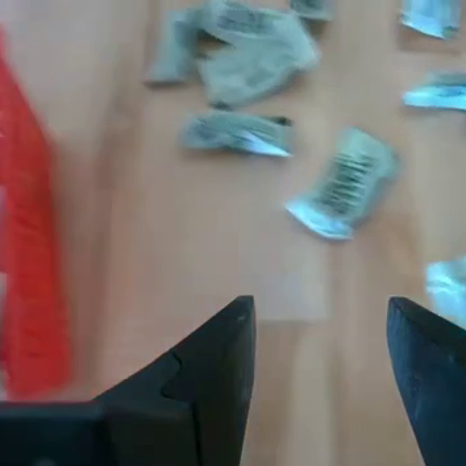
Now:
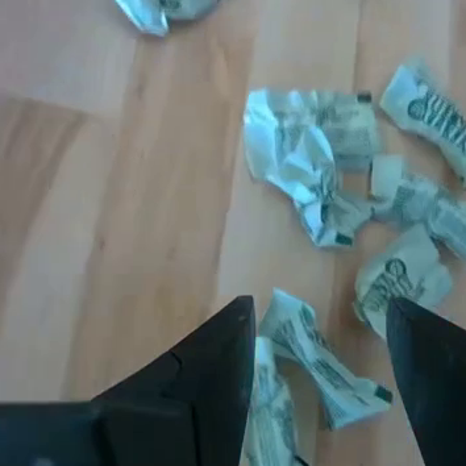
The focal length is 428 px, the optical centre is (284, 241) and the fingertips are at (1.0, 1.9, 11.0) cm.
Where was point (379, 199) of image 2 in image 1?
out of view
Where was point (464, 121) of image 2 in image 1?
out of view
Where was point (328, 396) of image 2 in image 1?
out of view
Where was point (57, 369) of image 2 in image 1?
out of view
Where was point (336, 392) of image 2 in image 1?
out of view
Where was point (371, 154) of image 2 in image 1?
out of view
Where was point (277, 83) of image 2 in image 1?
[450, 252]
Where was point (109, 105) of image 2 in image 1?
[316, 307]
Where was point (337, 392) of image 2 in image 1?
out of view
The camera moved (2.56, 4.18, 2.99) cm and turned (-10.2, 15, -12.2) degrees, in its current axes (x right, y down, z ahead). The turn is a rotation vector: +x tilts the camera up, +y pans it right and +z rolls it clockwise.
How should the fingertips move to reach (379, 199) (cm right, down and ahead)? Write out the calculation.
Match in image 1: out of view, so can't triangulate
Depth by eye ≈ 16.9 cm
Right of the camera = (x - centre x) · depth / focal length = (379 - 284) · 16.9 / 428 = 3.8 cm
Down from the camera = (y - centre y) · depth / focal length = (199 - 241) · 16.9 / 428 = -1.7 cm
Offset = (right, down, depth) - fingertips = (3.8, -1.7, 16.9) - (1.0, 1.9, 11.0) = (2.8, -3.6, 5.9) cm
Is that point where the fingertips would close? no
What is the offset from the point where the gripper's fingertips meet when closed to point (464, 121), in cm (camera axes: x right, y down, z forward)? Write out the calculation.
Match in image 1: out of view, so can't triangulate
Depth by eye ≈ 17.9 cm
Right of the camera = (x - centre x) · depth / focal length = (464 - 284) · 17.9 / 428 = 7.5 cm
Down from the camera = (y - centre y) · depth / focal length = (121 - 241) · 17.9 / 428 = -5.0 cm
Offset = (right, down, depth) - fingertips = (7.5, -5.0, 17.9) - (1.0, 1.9, 11.0) = (6.5, -6.9, 6.9) cm
Is that point where the fingertips would close? no
